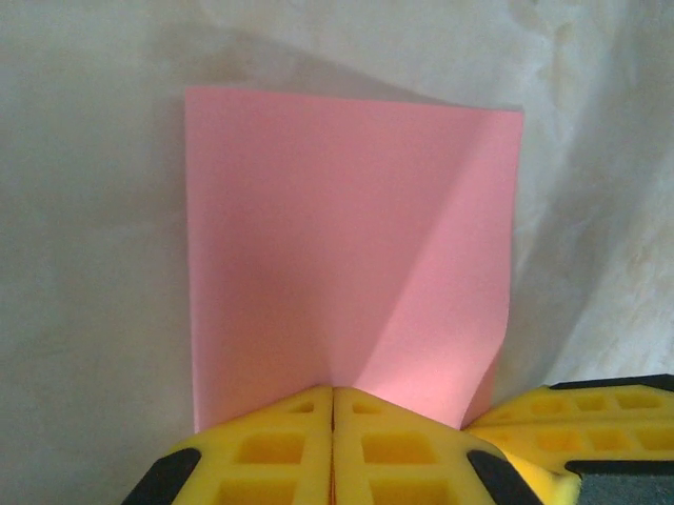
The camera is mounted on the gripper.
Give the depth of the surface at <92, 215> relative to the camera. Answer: ~6.0 cm
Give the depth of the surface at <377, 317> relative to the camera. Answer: ~9.9 cm
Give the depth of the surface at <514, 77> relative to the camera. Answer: ~10.8 cm
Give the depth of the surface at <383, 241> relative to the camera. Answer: ~9.5 cm
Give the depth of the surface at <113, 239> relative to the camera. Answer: ~6.2 cm
